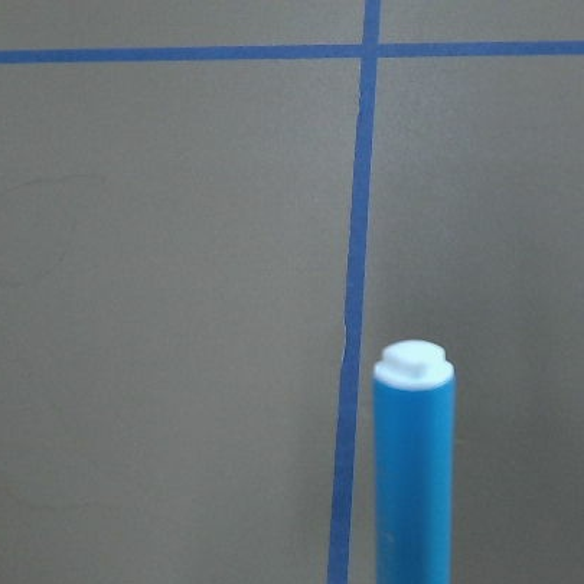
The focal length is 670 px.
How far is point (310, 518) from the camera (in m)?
0.334
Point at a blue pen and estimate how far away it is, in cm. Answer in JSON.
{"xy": [413, 375], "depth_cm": 14.0}
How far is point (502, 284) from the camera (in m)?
0.363
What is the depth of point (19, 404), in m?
0.363
